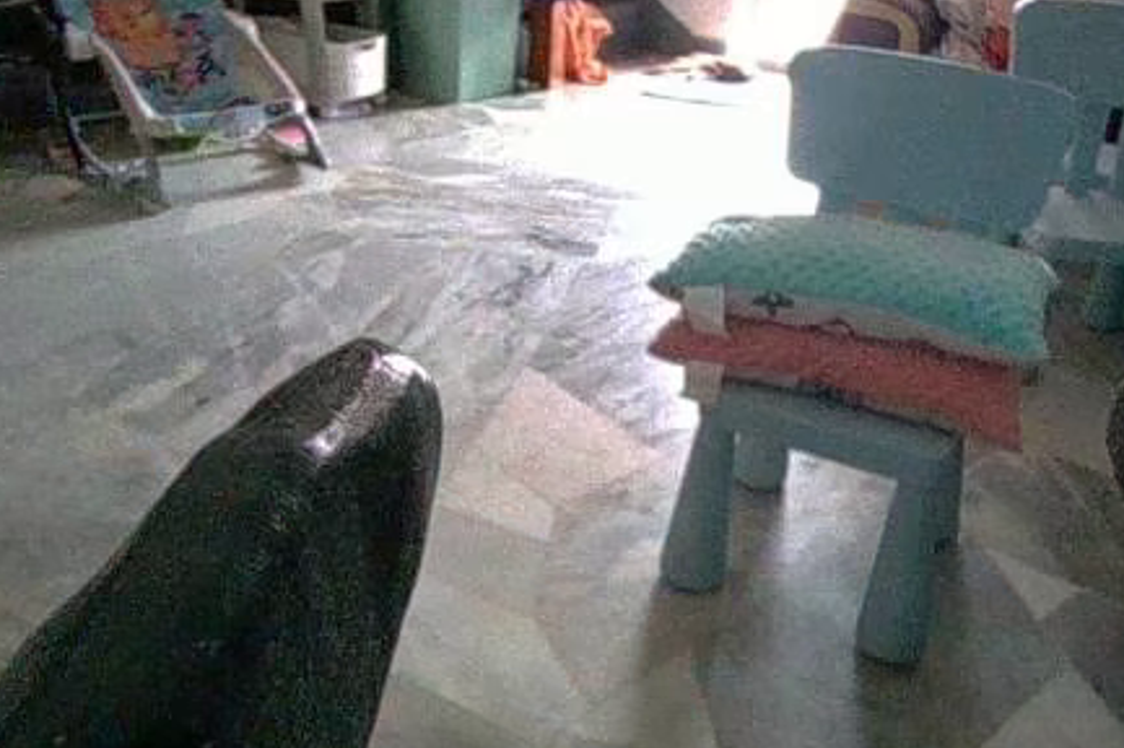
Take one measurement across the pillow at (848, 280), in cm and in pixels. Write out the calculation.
Physical size ≈ 41.8 cm
Opposite edges: (673, 262), (1047, 301)
Size in pixels = √((1047 − 673)² + (301 − 262)²) = 376 px
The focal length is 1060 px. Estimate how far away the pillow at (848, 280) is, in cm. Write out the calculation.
Distance from the camera = focal length × physical size ÷ size in pixels = 1060 × 41.8 ÷ 376 = 117.8 cm
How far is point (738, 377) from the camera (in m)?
1.233
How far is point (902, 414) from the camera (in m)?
1.186
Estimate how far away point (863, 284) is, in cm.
117.1
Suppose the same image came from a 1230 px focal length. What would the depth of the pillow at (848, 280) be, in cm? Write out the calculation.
Distance from the camera = focal length × physical size ÷ size in pixels = 1230 × 41.8 ÷ 376 = 136.7 cm
